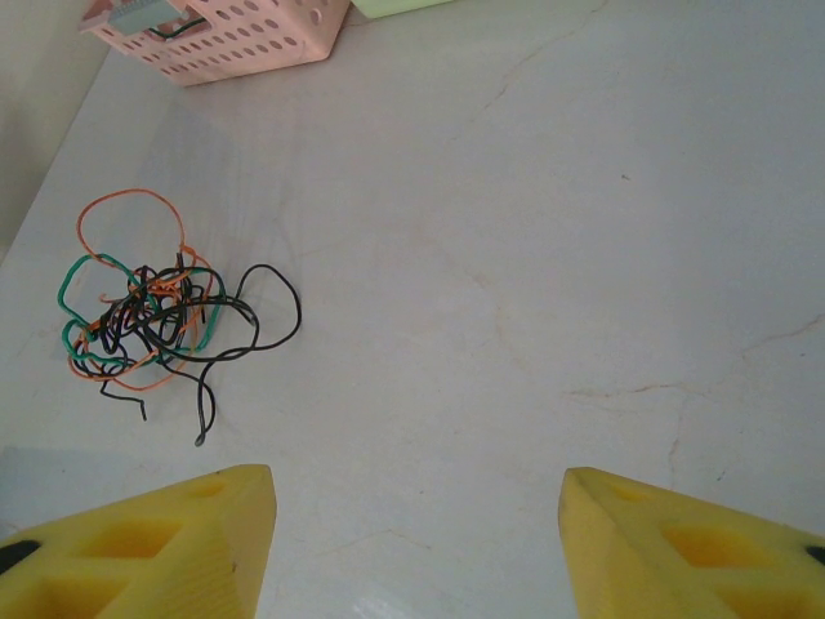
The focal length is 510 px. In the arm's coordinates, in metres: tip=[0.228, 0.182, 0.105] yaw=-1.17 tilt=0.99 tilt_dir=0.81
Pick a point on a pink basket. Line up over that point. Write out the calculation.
Pink basket: pixel (245, 38)
Where the gripper would land: (561, 507)
Gap right in the image: about -0.163 m
Gap up in the image: about 0.283 m
Image right, in the arm's axes = (cos(yaw), sin(yaw)) = (cos(-1.17), sin(-1.17)) = (0.390, -0.921)
Image up, in the arm's axes = (-sin(yaw), cos(yaw)) = (0.921, 0.390)
Move = gap right * image right + gap up * image up = -0.163 * (0.390, -0.921) + 0.283 * (0.921, 0.390) = (0.197, 0.260) m
Target = tip + move = (0.228, 0.182) + (0.197, 0.260) = (0.425, 0.442) m
Length of the move = sqrt(0.197^2 + 0.260^2) = 0.326 m
Lined up already (within 0.02 m)? 0.326 >= 0.02, so no
